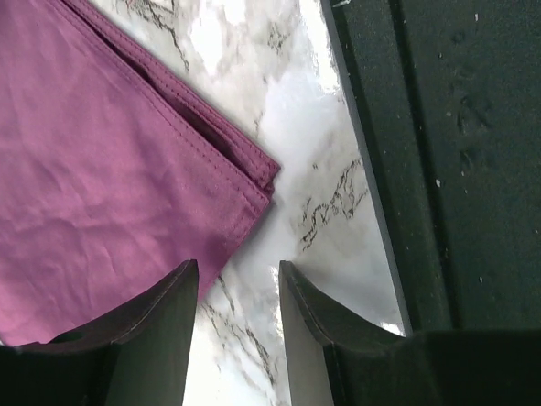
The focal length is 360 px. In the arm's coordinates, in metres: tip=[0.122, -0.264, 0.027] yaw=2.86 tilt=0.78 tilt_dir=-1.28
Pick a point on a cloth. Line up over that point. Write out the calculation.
Cloth: at (100, 178)
Going straight down, the gripper lands at: (252, 258)
Gap right in the picture: about -0.090 m
Gap up in the picture: about 0.032 m
Picture right, in the arm's axes = (cos(yaw), sin(yaw)) = (cos(2.86), sin(2.86)) = (-0.961, 0.278)
Picture up, in the arm's axes = (-sin(yaw), cos(yaw)) = (-0.278, -0.961)
Move = gap right * picture right + gap up * picture up = -0.090 * (-0.961, 0.278) + 0.032 * (-0.278, -0.961) = (0.078, -0.056) m
Goal = tip + move = (0.122, -0.264) + (0.078, -0.056) = (0.200, -0.320) m
Length of the move = sqrt(0.078^2 + (-0.056)^2) = 0.096 m
Already lined up (within 0.02 m)? 0.096 >= 0.02, so no
